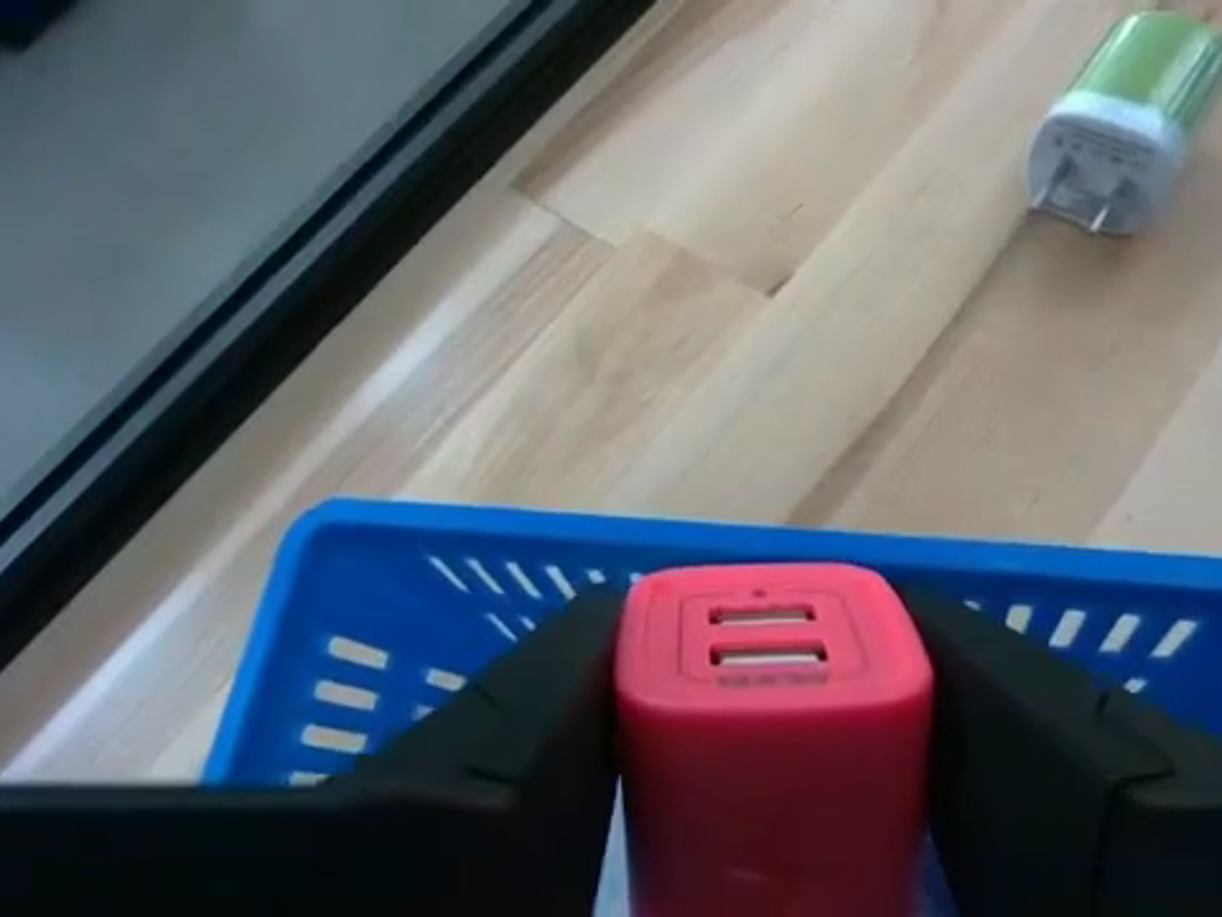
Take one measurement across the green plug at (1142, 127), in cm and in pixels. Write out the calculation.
Physical span ≈ 2.7 cm
Opposite edges: (1067, 90), (1188, 150)
Span in pixels = √((1188 - 1067)² + (150 - 90)²) = 135 px
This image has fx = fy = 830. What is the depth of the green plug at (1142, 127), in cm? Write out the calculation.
Distance from the camera = focal length · physical span / span in pixels = 830 · 2.7 / 135 = 16.6 cm
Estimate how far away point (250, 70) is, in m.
1.680
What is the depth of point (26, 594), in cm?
19.8
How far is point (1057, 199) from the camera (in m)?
0.185
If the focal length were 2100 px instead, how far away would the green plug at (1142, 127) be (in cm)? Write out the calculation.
Distance from the camera = focal length · physical span / span in pixels = 2100 · 2.7 / 135 = 42.0 cm
